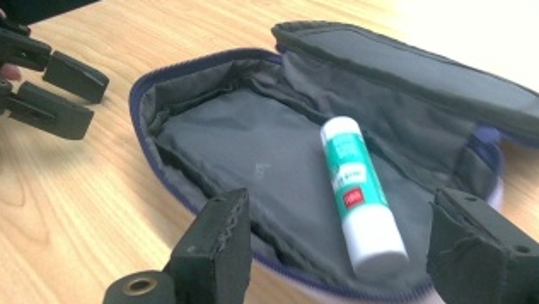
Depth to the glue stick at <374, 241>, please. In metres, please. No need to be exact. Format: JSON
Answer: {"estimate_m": 0.17}
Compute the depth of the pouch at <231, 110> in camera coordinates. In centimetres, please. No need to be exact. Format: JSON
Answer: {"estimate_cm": 27}
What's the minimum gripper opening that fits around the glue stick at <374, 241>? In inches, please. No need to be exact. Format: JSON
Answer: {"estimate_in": 1}
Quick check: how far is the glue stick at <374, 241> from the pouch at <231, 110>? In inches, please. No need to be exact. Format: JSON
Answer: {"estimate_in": 6}
